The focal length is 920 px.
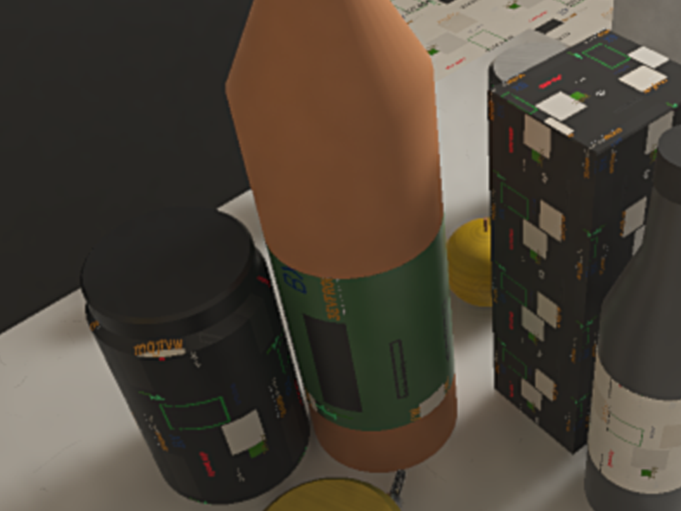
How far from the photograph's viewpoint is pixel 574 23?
2615 mm

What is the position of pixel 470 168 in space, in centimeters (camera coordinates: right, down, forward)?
(10.3, -6.8, 72.0)

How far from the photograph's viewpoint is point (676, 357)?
37.3 cm

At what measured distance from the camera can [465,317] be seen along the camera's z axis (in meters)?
0.602

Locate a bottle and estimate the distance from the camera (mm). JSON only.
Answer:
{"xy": [664, 342], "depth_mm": 371}

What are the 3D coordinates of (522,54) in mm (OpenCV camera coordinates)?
(121, -133, 604)

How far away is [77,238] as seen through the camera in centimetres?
104.3

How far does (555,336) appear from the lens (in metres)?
0.463

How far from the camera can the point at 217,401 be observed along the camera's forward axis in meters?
0.456

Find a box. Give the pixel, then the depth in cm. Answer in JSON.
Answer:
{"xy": [572, 210], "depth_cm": 40.0}

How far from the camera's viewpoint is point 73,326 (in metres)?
0.646

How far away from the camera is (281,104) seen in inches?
14.49
